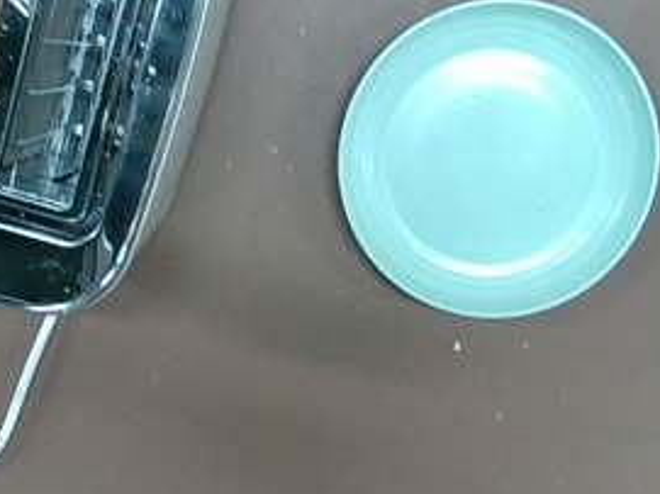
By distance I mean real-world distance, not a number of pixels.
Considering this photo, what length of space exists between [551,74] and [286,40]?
16.6 cm

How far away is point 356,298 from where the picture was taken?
0.62 m

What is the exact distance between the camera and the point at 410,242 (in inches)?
23.93

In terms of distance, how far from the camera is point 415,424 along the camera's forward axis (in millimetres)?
644

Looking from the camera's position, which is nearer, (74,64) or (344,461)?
(74,64)

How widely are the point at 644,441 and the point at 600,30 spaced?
11.00 inches

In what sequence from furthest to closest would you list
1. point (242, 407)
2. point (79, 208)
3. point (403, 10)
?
point (242, 407) → point (403, 10) → point (79, 208)

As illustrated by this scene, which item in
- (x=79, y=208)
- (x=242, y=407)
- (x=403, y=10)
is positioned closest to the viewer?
(x=79, y=208)

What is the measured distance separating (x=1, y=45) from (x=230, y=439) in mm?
330

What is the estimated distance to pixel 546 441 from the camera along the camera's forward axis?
0.65 meters

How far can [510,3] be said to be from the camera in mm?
569

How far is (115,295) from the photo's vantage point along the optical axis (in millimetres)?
614

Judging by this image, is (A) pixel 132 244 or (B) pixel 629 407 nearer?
(A) pixel 132 244

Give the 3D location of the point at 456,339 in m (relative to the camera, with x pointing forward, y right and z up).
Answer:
(0.634, 0.083, -0.061)

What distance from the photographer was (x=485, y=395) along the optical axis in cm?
64.3

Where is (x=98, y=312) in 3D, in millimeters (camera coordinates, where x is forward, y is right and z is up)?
(616, -153, -44)

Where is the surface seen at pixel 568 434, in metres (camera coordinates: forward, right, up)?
(0.652, 0.161, -0.127)

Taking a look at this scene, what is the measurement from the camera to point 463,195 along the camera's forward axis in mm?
607

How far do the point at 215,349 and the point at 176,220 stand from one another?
0.09 meters

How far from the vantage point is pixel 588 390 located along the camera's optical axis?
25.45 inches

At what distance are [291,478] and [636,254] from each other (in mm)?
274
